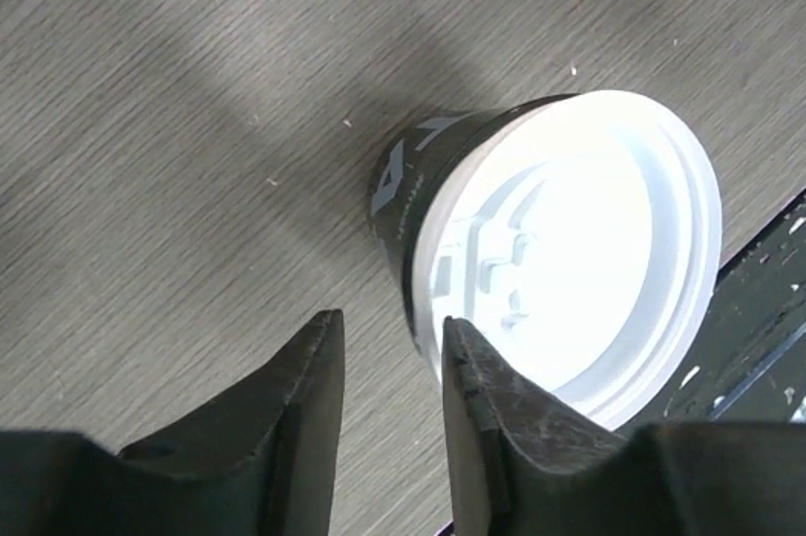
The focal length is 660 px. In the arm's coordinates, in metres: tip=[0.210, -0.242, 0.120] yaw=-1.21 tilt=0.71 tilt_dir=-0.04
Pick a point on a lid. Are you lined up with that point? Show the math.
Lid: pixel (570, 233)
Where the gripper would land if lowered vertically: (304, 231)
Gap right in the image: about 0.047 m
Gap up in the image: about 0.017 m
Image right, in the arm's axes = (cos(yaw), sin(yaw)) = (cos(-1.21), sin(-1.21)) = (0.353, -0.936)
Image up, in the arm's axes = (-sin(yaw), cos(yaw)) = (0.936, 0.353)
Move = gap right * image right + gap up * image up = 0.047 * (0.353, -0.936) + 0.017 * (0.936, 0.353) = (0.033, -0.038) m
Target = tip + move = (0.210, -0.242) + (0.033, -0.038) = (0.243, -0.280) m
Distance to move = sqrt(0.033^2 + (-0.038)^2) = 0.050 m
Lined up (within 0.02 m)? 0.050 >= 0.02, so no
